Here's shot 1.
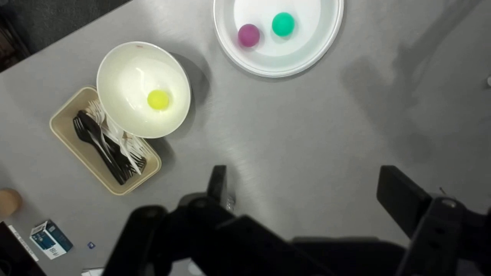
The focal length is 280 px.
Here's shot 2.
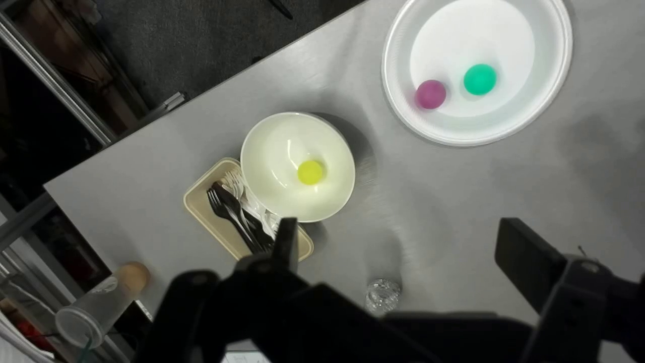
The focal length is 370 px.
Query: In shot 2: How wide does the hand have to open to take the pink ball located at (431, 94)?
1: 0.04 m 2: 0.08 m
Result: 1: 0.04 m
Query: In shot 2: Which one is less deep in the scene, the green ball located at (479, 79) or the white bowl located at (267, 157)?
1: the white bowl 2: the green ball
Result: 2: the green ball
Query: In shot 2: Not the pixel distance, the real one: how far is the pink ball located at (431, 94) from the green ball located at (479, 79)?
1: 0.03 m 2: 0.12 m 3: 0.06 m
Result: 3: 0.06 m
